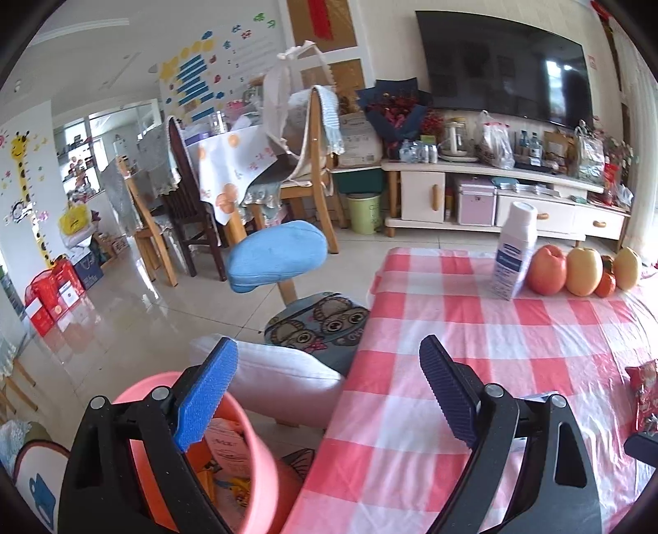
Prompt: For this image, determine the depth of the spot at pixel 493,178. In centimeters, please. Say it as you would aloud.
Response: one hundred sixteen centimetres

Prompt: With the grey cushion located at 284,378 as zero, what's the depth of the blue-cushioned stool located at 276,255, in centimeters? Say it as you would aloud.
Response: thirty-two centimetres

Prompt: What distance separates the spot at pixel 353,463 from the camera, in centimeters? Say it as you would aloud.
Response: seventeen centimetres

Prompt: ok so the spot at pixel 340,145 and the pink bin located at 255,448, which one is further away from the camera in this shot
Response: the spot at pixel 340,145

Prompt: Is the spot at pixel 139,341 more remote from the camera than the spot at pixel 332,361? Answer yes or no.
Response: yes

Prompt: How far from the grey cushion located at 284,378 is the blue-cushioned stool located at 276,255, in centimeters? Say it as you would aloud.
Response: thirty-seven centimetres

